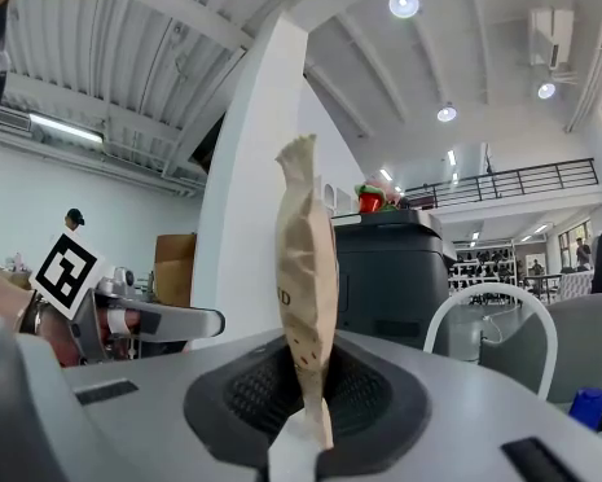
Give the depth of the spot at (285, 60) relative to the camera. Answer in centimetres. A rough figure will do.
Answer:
about 75 centimetres
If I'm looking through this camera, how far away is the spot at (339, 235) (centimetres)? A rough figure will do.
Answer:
about 62 centimetres
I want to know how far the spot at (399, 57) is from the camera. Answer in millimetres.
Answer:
about 3163 millimetres
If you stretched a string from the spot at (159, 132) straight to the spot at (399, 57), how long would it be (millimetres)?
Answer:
about 5211 millimetres
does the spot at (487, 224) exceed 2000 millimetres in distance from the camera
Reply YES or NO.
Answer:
YES
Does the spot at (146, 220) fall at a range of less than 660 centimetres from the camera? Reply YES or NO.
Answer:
YES
